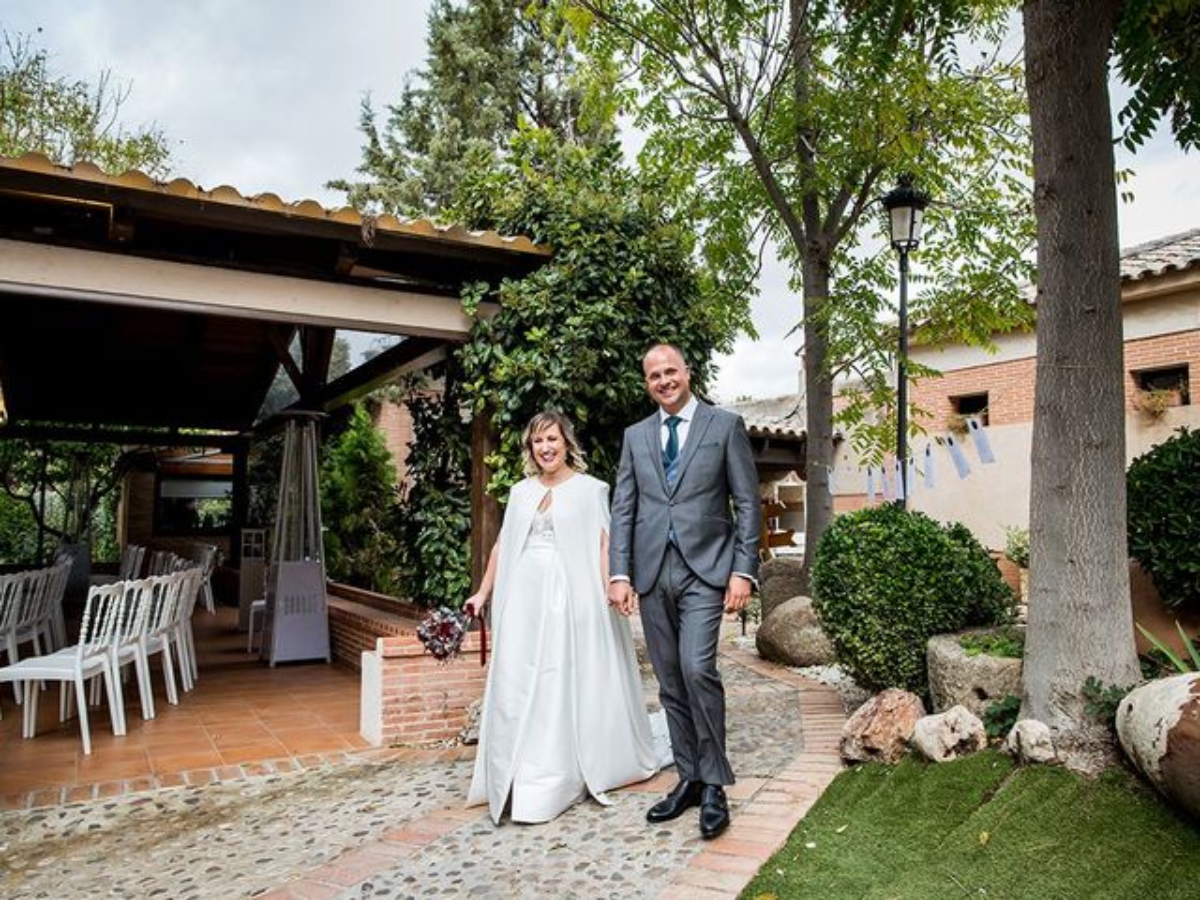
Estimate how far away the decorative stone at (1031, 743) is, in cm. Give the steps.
Opposite edges: (1004, 743), (1054, 743)
True span ≈ 18.8 cm
Span in pixels = 1054 − 1004 = 50 px
Focal length ≈ 860 px
Depth = focal length × true span ÷ span in pixels = 860 × 18.8 ÷ 50 = 323.4 cm
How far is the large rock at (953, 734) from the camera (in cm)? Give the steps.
Opposite edges: (912, 746), (983, 723)
True span ≈ 30.7 cm
Span in pixels = √((983 − 912)² + (746 − 723)²) = 75 px
Depth = focal length × true span ÷ span in pixels = 860 × 30.7 ÷ 75 = 352.0 cm
